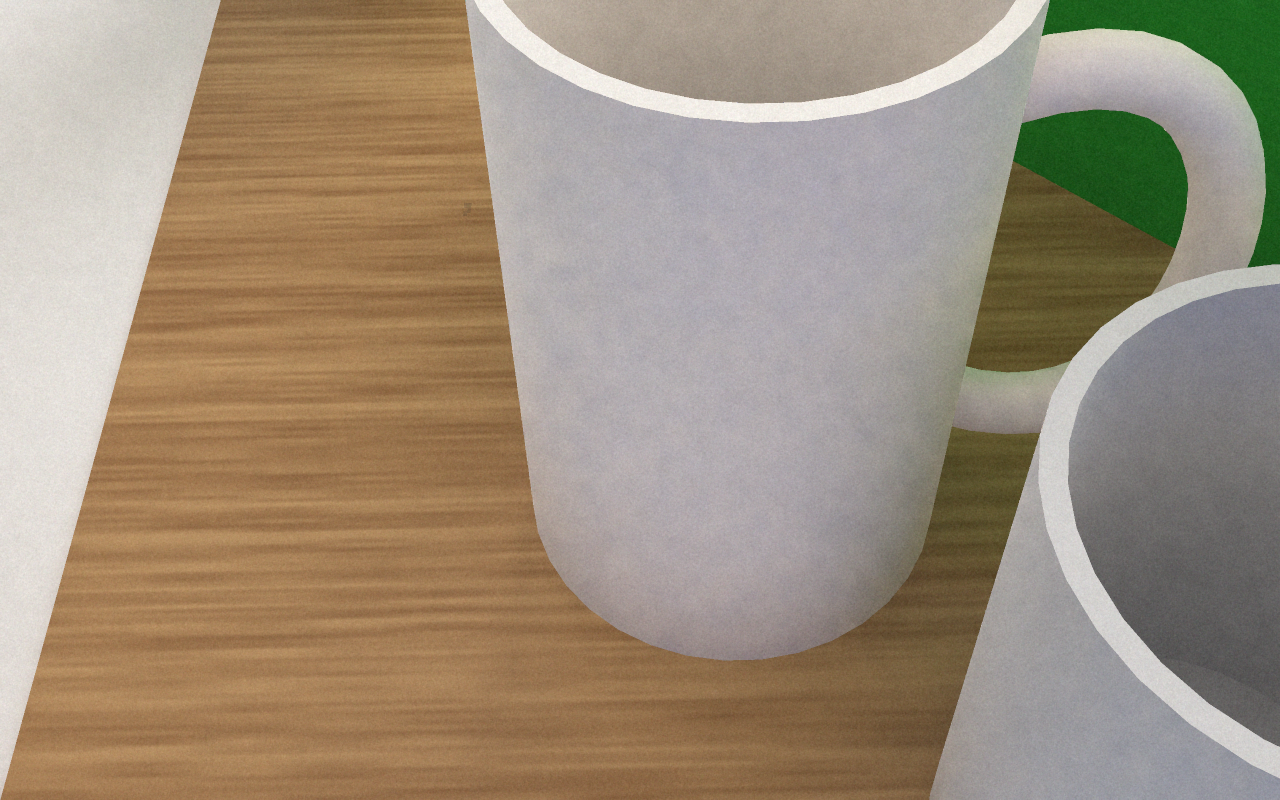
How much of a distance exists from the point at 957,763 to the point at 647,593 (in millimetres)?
56

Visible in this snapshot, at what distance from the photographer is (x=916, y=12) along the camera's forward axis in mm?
209

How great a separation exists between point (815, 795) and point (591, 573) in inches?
1.92

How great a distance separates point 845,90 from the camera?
228mm

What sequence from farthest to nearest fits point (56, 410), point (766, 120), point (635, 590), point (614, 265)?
point (56, 410), point (635, 590), point (614, 265), point (766, 120)

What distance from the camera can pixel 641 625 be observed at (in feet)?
0.78

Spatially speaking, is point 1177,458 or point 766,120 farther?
point 1177,458

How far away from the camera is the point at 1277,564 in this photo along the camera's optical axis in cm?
20.9

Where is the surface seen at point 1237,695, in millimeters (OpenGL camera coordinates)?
(93, -46, -230)

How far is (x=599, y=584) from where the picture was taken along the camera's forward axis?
0.780 feet

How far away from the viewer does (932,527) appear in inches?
10.07

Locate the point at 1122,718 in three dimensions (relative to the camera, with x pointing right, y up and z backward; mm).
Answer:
(47, -31, -143)

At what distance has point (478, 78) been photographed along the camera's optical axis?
180mm

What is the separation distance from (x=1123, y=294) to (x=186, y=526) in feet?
0.59

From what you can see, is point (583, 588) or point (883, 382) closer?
point (883, 382)

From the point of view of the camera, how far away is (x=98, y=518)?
261 mm

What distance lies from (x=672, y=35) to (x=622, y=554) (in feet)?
0.26
